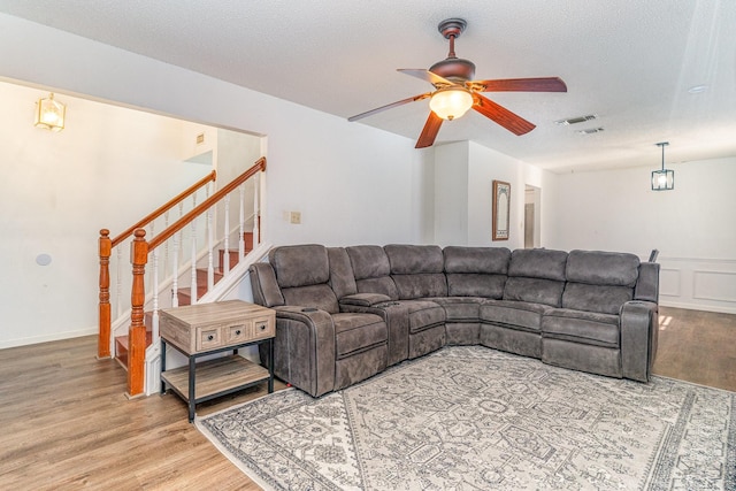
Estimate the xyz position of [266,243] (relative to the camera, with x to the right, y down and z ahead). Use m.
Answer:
(-1.00, -0.02, 3.59)

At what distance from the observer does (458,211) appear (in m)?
5.26

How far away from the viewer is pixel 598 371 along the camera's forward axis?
315cm

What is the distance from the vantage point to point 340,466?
1.89 metres

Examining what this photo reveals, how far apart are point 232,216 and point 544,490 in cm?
432

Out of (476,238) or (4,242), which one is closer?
(4,242)

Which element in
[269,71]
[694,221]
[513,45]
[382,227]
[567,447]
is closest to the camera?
[567,447]

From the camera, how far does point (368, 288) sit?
3.95 meters

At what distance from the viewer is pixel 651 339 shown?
299 cm

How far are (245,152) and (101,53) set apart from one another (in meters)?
2.13

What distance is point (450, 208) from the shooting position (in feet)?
17.5

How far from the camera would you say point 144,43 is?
2578mm

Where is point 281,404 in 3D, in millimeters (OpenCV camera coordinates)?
(-615, 1124, 2590)

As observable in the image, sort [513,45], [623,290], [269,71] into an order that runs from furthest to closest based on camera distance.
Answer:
[623,290]
[269,71]
[513,45]

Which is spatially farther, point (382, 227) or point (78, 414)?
point (382, 227)

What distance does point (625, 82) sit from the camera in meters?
3.06

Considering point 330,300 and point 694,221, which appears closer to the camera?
point 330,300

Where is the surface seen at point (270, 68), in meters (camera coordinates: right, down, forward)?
(-0.78, -1.43, 2.95)

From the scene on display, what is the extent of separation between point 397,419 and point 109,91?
121 inches

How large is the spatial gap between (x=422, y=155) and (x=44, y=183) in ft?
15.0

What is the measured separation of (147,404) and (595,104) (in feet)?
15.2

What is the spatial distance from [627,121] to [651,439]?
342cm

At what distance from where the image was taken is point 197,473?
184cm
